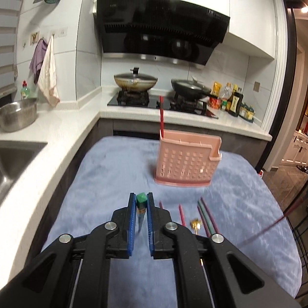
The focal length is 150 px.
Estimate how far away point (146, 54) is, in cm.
100.9
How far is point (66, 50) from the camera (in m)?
0.582
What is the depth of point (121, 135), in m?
0.896
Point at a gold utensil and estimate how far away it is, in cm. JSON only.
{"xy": [196, 225], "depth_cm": 30.9}
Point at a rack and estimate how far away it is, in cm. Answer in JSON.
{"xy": [187, 160], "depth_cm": 38.6}
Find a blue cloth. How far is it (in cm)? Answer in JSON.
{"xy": [104, 175], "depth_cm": 44.5}
